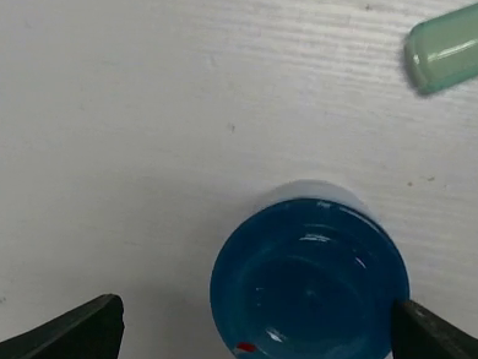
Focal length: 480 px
Input: How far in the gripper's pointing direction does the pale green highlighter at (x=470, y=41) lie beyond the fingertips, in inches? Round it.
Output: About 4 inches.
